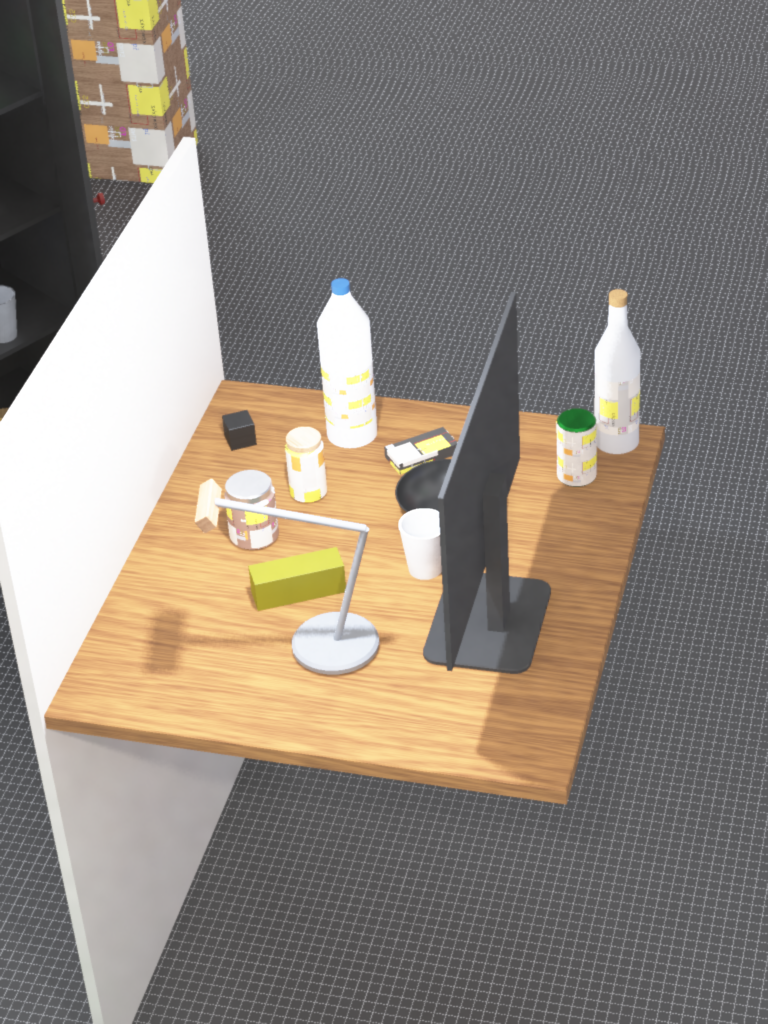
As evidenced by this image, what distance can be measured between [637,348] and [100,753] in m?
1.116

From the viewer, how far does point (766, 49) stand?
6824mm

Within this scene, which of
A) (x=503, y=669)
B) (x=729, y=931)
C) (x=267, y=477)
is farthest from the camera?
(x=729, y=931)

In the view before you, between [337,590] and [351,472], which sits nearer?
[337,590]

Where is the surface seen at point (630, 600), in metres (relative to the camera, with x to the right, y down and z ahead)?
(0.528, 0.189, 4.919)

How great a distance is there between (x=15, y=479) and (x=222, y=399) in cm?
88.4

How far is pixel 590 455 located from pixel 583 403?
5.447 feet

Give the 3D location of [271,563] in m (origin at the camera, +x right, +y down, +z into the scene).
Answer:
(-0.180, 0.082, 3.674)

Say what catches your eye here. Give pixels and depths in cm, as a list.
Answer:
- bottle (347, 369): 389.4 cm
- monitor (484, 531): 346.5 cm

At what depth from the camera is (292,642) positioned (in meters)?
3.587

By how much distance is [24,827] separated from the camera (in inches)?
176.91

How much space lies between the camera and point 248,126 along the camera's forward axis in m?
6.635

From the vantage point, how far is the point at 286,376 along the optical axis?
5.643m

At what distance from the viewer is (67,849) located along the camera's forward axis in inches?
144.89

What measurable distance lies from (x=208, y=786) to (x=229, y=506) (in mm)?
1115

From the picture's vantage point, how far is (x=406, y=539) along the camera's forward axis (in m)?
3.658

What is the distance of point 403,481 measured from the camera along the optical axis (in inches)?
151.74

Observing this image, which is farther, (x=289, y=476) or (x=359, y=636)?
(x=289, y=476)
